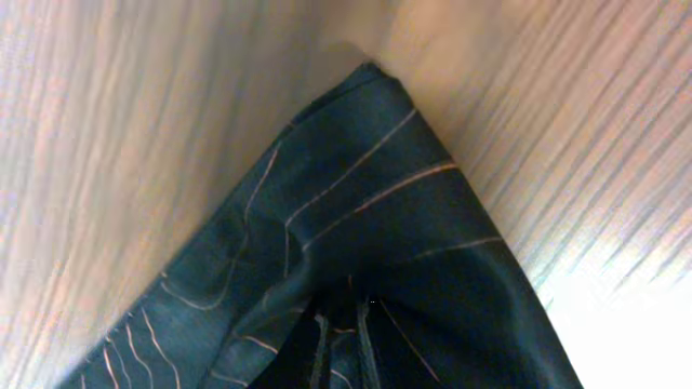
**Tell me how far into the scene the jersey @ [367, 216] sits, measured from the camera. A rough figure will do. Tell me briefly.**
The jersey @ [367, 216] lies at roughly 9 cm from the camera.

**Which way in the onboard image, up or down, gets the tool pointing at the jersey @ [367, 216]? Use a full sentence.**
For the fingers to point right at the jersey @ [367, 216], the wrist-cam view says move up.

